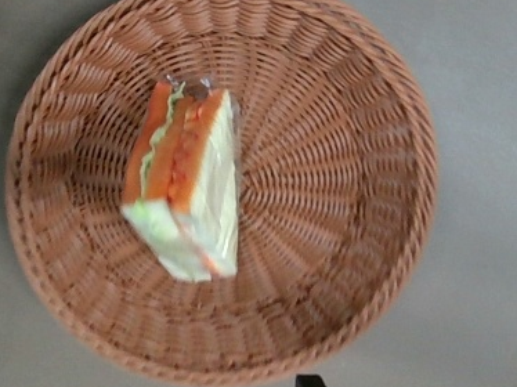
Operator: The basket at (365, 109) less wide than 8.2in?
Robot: nope
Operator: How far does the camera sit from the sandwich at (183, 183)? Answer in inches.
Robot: 11.3in
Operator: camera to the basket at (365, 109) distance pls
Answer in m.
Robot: 0.387m
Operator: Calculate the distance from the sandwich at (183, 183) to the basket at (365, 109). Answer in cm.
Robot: 16.8cm
